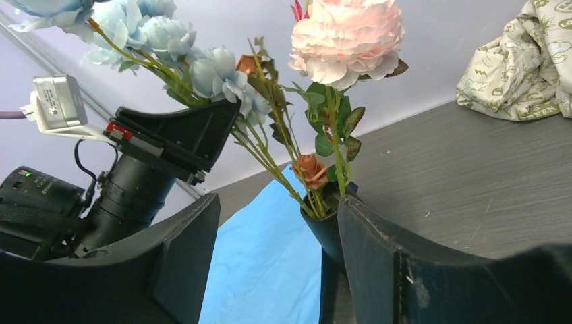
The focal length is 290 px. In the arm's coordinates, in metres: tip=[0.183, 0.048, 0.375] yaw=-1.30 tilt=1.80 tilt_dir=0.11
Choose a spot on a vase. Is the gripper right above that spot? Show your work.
Vase: at (324, 229)
Spot straight below the gripper: below the image
Gap right in the image ≈ -0.050 m
Gap up in the image ≈ 0.138 m
Image right, in the arm's axes = (cos(yaw), sin(yaw)) = (cos(-1.30), sin(-1.30)) = (0.267, -0.964)
Image up, in the arm's axes = (-sin(yaw), cos(yaw)) = (0.964, 0.267)
Move = gap right × image right + gap up × image up = -0.050 × (0.267, -0.964) + 0.138 × (0.964, 0.267) = (0.120, 0.085) m
Goal = tip + move = (0.183, 0.048) + (0.120, 0.085) = (0.303, 0.133) m
Distance to move = √(0.120² + 0.085²) = 0.147 m
Lined up (within 0.02 m)? 0.147 ≥ 0.02, so no
